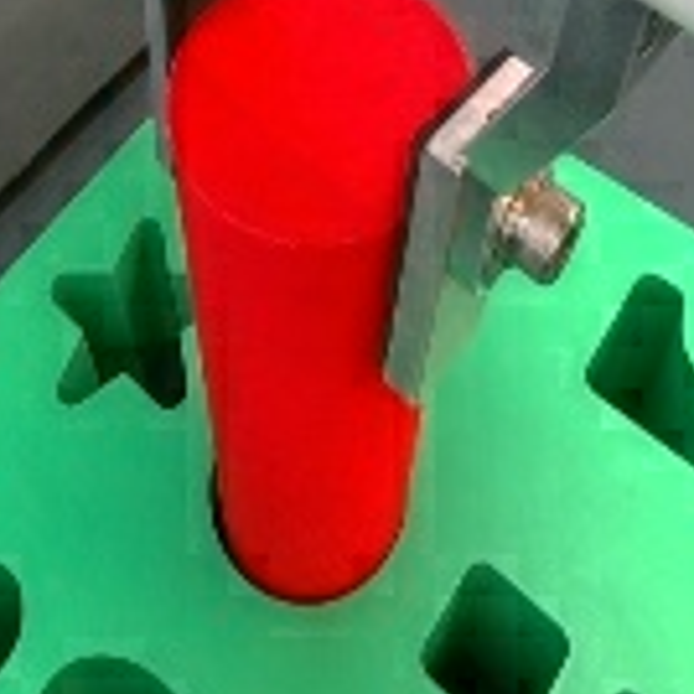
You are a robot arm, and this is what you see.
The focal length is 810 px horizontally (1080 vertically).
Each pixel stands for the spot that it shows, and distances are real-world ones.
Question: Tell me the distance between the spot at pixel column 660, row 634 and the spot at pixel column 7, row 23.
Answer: around 29.1 centimetres

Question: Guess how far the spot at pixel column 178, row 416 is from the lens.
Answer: around 22.7 centimetres

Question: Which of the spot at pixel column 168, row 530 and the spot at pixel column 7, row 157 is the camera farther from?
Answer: the spot at pixel column 7, row 157

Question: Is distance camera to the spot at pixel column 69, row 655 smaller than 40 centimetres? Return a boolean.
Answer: true

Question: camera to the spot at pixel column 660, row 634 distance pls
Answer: around 20.0 centimetres

